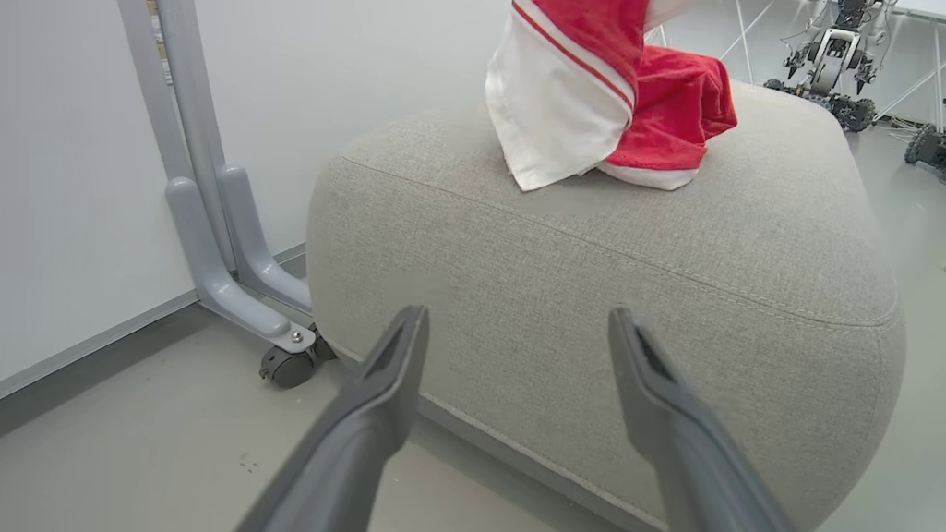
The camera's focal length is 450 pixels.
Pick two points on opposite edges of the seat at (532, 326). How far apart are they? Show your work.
Physical size ≈ 51.4 cm
Opposite edges: (330, 343), (899, 297)
Size in the image = √((899 - 330)² + (343 - 297)²) = 571 px
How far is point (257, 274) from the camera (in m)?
0.663
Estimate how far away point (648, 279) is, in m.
0.315
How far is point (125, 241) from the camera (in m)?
0.526
